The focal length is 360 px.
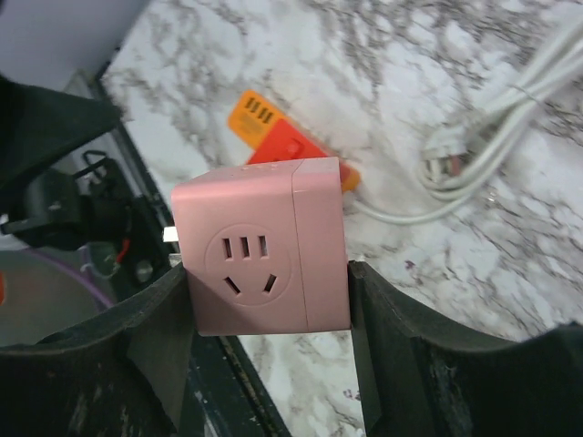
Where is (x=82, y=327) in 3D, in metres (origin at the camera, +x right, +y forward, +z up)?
(-0.049, 0.082, -0.025)

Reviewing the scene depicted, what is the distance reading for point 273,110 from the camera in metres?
0.370

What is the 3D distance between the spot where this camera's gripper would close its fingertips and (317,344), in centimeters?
24.4

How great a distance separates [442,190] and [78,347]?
30.3cm

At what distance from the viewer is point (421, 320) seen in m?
0.083

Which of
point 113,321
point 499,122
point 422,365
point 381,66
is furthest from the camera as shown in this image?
point 381,66

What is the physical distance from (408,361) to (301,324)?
59 mm

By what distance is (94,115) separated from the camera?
22.1 cm

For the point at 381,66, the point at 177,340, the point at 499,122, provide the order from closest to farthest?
the point at 177,340 < the point at 499,122 < the point at 381,66

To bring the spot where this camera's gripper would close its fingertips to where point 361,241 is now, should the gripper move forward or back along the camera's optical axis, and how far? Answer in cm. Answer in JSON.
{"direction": "forward", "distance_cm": 20.1}

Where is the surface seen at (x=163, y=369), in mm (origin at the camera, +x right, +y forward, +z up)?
(-36, 97, -40)

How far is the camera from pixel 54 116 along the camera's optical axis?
221 mm

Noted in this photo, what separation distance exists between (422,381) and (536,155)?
0.290 meters

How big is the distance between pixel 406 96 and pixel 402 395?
1.029 feet

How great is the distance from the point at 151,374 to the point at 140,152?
0.487 m

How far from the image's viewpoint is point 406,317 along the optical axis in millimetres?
85

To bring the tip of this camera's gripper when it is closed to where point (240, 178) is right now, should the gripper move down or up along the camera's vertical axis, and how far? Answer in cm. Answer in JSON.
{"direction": "up", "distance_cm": 3.4}

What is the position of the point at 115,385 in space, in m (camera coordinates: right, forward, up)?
(-0.036, 0.071, -0.033)

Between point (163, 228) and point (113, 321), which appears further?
point (163, 228)

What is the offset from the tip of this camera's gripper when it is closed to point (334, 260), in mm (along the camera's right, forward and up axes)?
(19, -30, 6)

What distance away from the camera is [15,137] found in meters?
0.220

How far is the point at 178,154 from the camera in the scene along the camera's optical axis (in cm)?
47.9

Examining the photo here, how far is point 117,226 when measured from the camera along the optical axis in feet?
1.592

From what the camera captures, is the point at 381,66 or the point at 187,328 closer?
the point at 187,328

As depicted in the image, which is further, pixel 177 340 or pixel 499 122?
pixel 499 122

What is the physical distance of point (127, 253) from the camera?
0.512 meters
